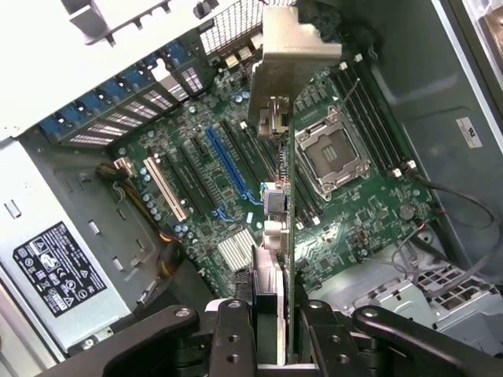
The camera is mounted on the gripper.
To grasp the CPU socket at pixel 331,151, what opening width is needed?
7.9 cm
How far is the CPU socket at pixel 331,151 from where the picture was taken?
38.3 cm
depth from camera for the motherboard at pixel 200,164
38.3 cm
